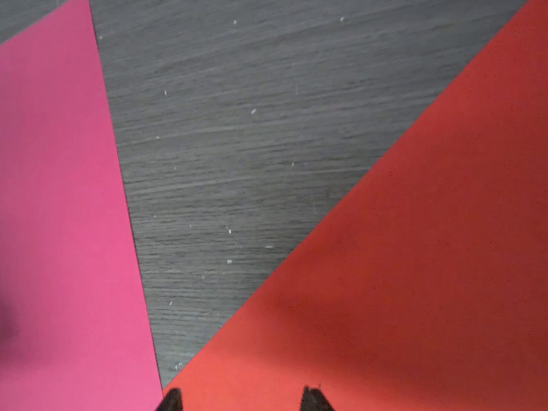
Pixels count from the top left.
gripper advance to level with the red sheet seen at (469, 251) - 37 mm
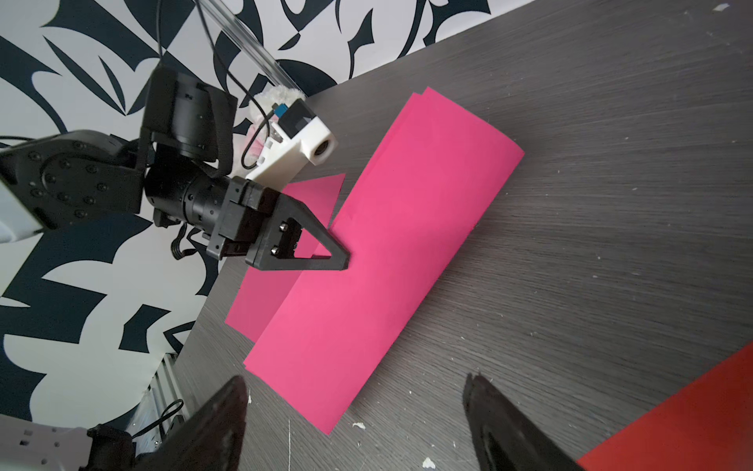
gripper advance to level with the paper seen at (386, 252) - 139 mm
